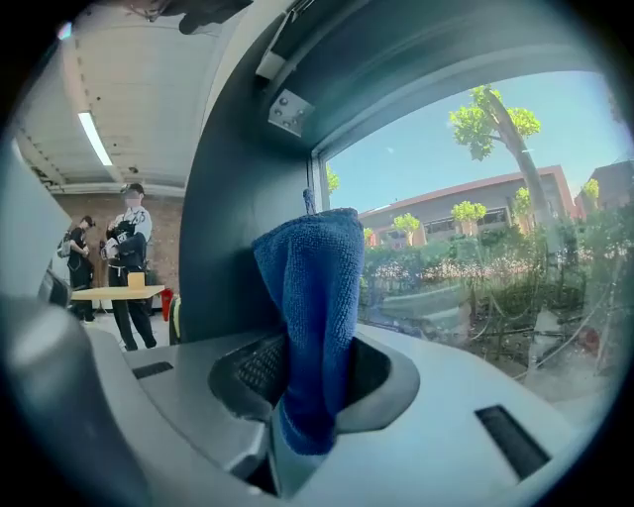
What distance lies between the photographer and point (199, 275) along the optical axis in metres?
0.09

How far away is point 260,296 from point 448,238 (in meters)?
0.16

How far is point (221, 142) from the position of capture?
3.83 inches

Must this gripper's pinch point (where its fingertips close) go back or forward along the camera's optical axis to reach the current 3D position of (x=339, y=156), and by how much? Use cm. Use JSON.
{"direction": "forward", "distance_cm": 5.4}

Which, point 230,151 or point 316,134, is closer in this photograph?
point 230,151

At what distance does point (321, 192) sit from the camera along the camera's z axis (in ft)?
0.54

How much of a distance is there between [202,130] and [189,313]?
143 millimetres

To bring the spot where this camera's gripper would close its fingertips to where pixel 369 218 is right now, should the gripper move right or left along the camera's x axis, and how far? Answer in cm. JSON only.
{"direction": "right", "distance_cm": 5.9}

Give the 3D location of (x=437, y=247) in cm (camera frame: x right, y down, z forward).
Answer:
(10.2, -0.3, 10.9)

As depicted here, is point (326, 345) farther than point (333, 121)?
No

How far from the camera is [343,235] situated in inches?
3.07

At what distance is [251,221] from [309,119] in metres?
0.14

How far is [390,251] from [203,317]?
0.535 feet

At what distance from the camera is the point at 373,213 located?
0.14 meters

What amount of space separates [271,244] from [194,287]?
2.40 inches

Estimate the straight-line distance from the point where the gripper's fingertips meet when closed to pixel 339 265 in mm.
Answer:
59

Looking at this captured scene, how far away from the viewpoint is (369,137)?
13.4 centimetres

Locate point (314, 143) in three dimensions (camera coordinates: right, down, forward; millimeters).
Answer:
(-5, -127, 155)

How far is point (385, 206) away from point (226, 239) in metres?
0.14

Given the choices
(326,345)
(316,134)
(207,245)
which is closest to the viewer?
(326,345)

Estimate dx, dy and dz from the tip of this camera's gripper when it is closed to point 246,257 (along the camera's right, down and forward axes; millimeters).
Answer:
(-49, -47, 2)

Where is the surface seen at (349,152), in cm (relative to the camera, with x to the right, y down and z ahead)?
(3.5, -11.4, 15.3)

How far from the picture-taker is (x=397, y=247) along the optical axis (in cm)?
13.1

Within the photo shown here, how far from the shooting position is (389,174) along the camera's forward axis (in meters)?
0.13

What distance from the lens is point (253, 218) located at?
0.378ft

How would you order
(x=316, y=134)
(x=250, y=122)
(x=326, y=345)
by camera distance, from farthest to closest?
(x=316, y=134)
(x=250, y=122)
(x=326, y=345)

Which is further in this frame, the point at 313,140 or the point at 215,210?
the point at 313,140
